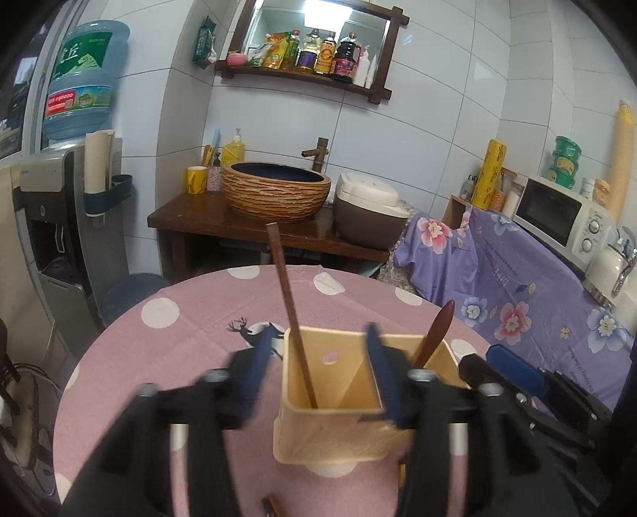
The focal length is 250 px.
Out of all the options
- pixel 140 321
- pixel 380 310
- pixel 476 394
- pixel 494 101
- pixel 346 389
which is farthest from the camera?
pixel 494 101

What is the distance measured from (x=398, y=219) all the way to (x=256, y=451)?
2.173 feet

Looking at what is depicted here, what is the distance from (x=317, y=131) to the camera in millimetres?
960

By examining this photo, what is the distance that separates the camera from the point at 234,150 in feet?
2.974

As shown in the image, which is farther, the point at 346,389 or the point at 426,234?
the point at 426,234

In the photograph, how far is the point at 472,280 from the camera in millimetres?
850

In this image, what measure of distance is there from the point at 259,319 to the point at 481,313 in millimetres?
861

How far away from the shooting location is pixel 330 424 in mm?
132

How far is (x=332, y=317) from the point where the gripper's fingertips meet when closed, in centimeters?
30.6

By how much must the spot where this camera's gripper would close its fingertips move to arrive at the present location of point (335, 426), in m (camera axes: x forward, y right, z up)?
(0.005, 0.011, -0.070)

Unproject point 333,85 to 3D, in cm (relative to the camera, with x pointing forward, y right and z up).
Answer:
(81.7, 5.9, 76.3)

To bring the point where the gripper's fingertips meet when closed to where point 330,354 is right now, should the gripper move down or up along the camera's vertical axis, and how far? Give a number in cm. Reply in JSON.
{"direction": "down", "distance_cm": 3.8}

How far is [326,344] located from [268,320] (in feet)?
0.735

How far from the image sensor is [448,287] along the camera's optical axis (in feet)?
2.510

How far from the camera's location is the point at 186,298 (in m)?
0.381

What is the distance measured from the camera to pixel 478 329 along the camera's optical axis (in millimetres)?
779

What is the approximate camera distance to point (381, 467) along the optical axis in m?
0.205

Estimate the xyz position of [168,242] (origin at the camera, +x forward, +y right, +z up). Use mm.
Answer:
(779, -558, 89)

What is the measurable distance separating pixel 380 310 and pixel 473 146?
116.0 centimetres

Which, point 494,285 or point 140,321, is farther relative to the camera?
point 494,285

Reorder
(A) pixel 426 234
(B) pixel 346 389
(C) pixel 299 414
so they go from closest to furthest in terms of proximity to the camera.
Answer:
(C) pixel 299 414 → (B) pixel 346 389 → (A) pixel 426 234

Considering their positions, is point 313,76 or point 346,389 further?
point 313,76

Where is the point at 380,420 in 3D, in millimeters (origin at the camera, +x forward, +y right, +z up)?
(136, 41, -102)

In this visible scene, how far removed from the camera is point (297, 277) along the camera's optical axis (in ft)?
1.676

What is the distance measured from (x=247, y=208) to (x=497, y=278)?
3.104 ft

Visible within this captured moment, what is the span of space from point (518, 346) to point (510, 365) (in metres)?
0.711

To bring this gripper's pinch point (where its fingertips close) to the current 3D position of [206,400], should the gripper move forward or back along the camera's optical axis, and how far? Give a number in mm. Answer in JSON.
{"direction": "back", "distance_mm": 67}
